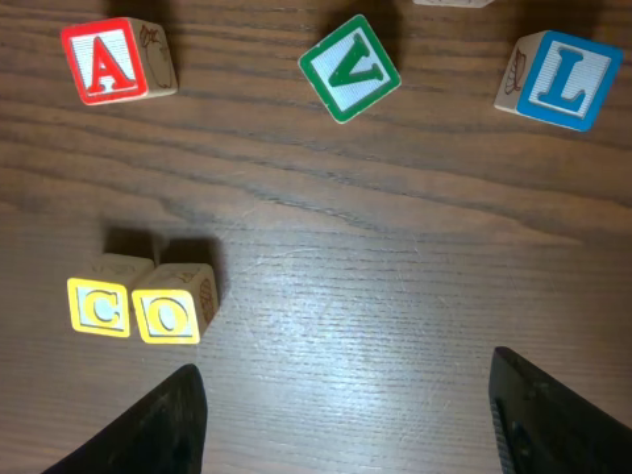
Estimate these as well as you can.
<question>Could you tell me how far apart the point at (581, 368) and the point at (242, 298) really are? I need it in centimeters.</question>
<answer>about 19 cm</answer>
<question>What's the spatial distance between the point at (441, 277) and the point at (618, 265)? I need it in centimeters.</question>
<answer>about 9 cm</answer>
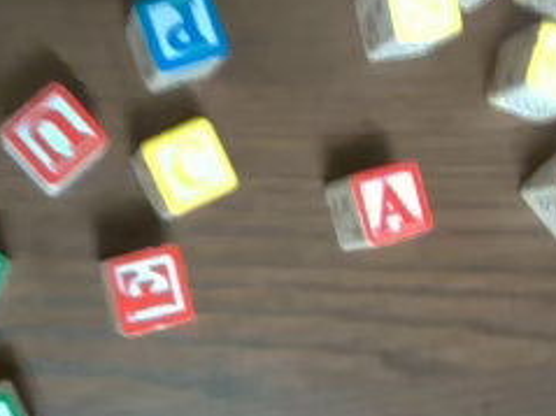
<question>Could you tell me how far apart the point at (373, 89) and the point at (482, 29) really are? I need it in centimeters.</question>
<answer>about 6 cm</answer>
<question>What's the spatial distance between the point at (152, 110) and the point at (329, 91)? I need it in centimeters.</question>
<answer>about 8 cm</answer>
